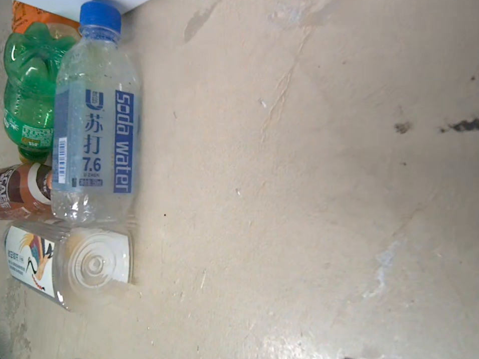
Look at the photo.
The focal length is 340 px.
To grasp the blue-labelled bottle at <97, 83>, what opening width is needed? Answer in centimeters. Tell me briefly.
About 6.5 centimetres across.
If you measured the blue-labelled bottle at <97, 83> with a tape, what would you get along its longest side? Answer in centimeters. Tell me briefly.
My estimate is 16.2 centimetres.
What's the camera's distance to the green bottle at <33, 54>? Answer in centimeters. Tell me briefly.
The depth is 27.9 centimetres.
